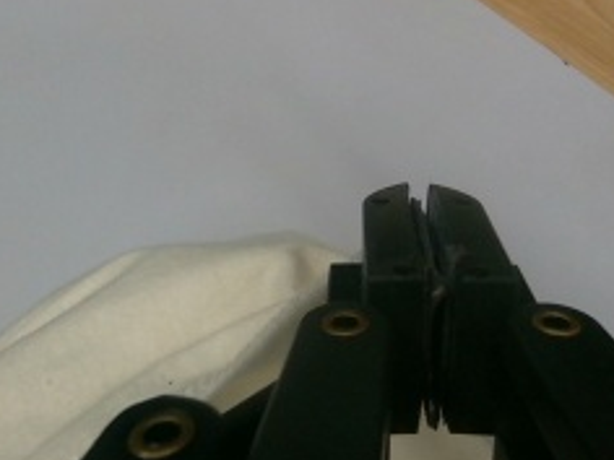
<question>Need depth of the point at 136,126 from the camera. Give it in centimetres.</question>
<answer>The depth is 25.0 cm.</answer>
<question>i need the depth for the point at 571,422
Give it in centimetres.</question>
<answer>Estimated at 5.4 cm.</answer>
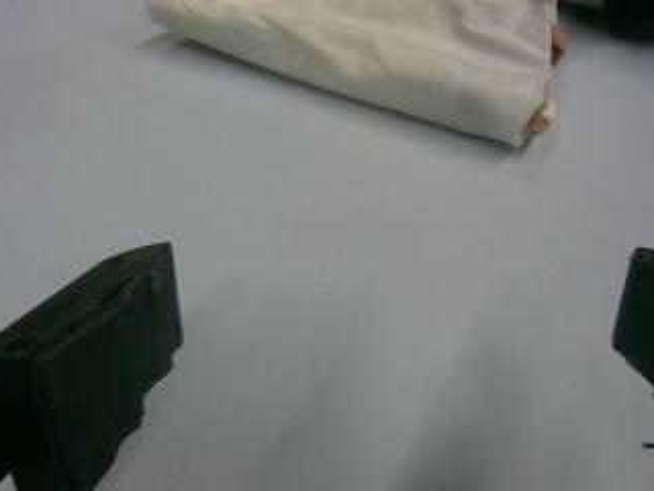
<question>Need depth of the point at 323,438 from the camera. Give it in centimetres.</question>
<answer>The depth is 12.5 cm.</answer>
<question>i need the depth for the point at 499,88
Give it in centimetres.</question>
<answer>Estimated at 19.8 cm.</answer>
